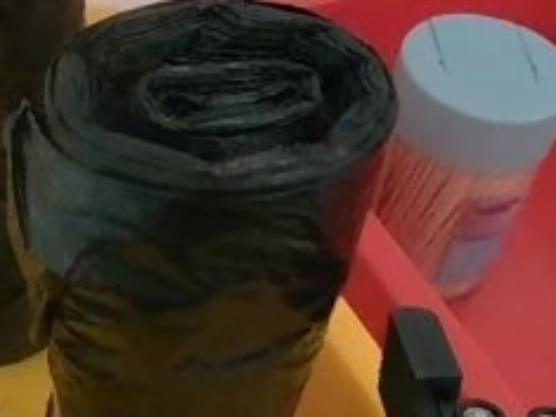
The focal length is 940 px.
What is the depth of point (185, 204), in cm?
11.5
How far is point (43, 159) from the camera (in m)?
0.123
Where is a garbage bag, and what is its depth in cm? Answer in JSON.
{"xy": [218, 167], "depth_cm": 11.5}
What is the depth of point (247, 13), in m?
0.136
